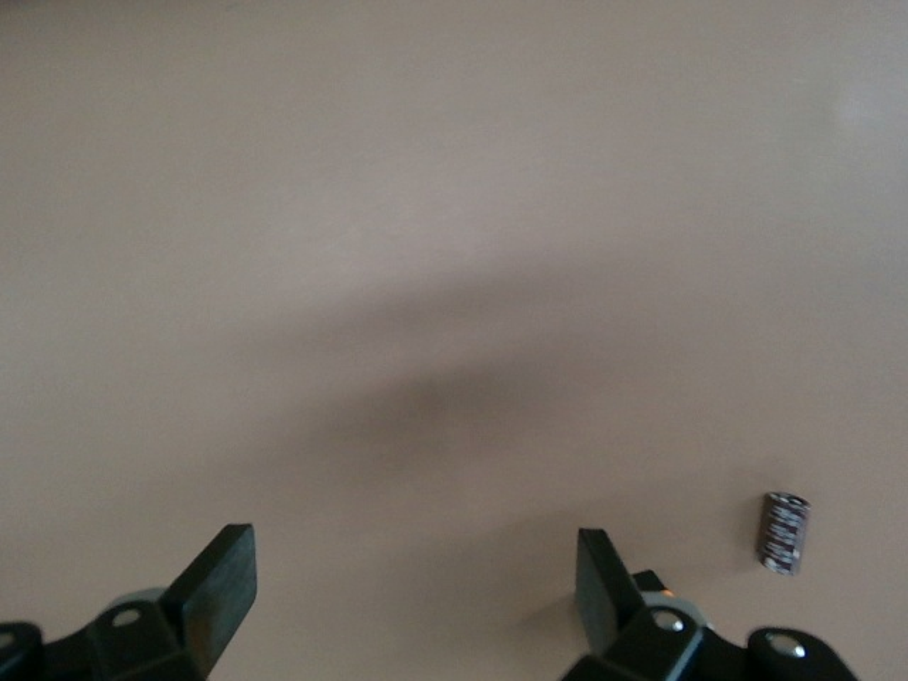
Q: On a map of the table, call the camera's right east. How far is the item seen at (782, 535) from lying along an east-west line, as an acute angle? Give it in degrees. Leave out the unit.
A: 84
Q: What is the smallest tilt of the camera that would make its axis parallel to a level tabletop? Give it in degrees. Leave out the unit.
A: 80
